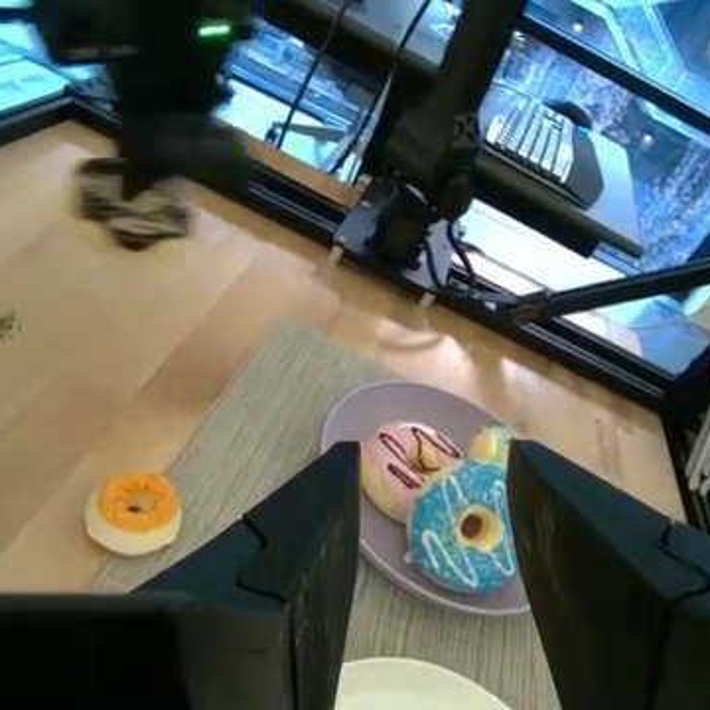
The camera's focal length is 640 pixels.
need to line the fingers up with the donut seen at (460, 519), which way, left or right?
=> Right
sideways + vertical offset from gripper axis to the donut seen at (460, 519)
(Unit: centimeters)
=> Right 4.0 cm, down 17.7 cm
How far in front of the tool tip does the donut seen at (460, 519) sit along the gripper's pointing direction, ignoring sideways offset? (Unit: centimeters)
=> About 25.0 cm
